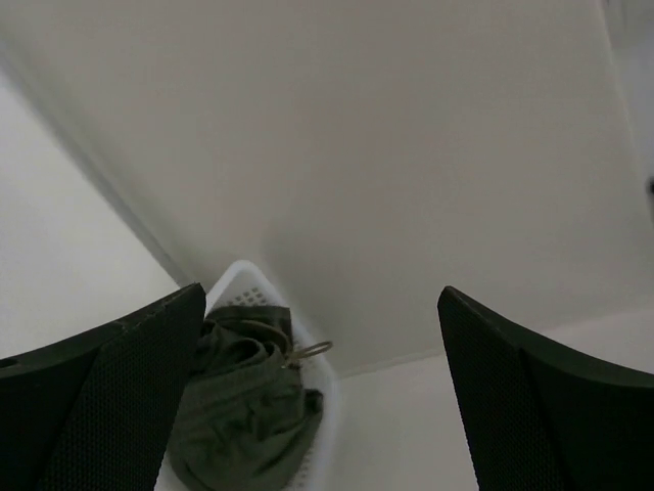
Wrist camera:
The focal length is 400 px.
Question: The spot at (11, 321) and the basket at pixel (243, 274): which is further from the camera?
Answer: The basket at pixel (243, 274).

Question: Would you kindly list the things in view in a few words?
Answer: Black gripper fingers, white basket, dark green cloth, pale walls

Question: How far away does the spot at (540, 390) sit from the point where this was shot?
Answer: About 0.074 m.

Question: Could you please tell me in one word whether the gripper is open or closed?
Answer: Open

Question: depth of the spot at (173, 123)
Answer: About 0.474 m.

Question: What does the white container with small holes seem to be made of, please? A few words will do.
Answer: White plastic

